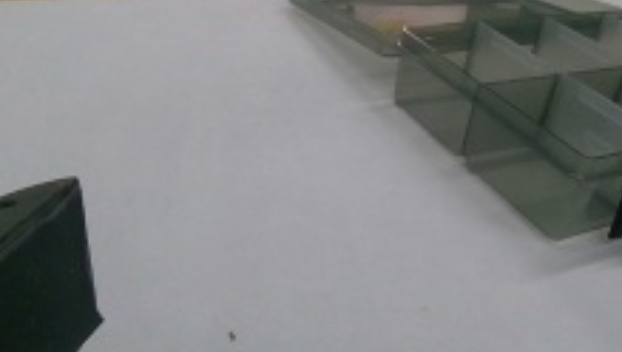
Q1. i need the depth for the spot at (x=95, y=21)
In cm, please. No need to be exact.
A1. 38

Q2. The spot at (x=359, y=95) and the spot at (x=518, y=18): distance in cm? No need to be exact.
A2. 10

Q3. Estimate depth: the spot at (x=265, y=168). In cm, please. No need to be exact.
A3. 27

